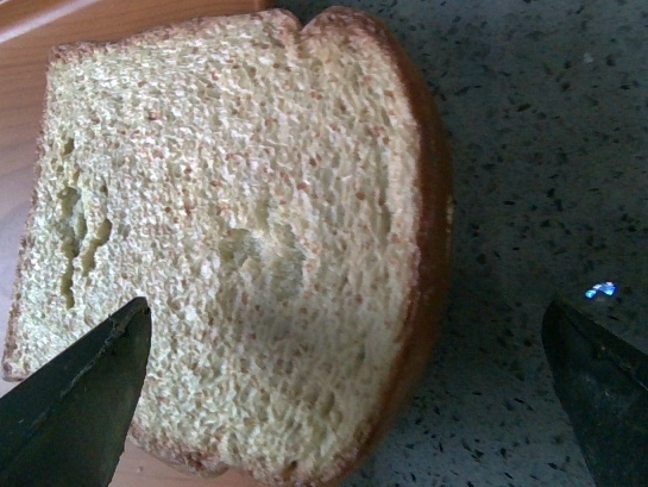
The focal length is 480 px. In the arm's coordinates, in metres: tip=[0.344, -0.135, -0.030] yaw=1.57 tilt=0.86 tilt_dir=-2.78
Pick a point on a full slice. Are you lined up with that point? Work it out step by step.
Full slice: pixel (225, 236)
Spot straight below the gripper: (345, 313)
Gap right in the picture ~ -0.027 m
Gap up in the picture ~ 0.017 m
Picture right, in the arm's axes = (cos(yaw), sin(yaw)) = (cos(1.57), sin(1.57)) = (0.001, 1.000)
Picture up, in the arm's axes = (-sin(yaw), cos(yaw)) = (-1.000, 0.001)
Move = gap right * picture right + gap up * picture up = -0.027 * (0.001, 1.000) + 0.017 * (-1.000, 0.001) = (-0.017, -0.027) m
New position = tip + move = (0.344, -0.135) + (-0.017, -0.027) = (0.327, -0.162) m
Distance to move = sqrt((-0.017)**2 + (-0.027)**2) = 0.032 m
Lined up (within 0.02 m)? 0.032 >= 0.02, so no
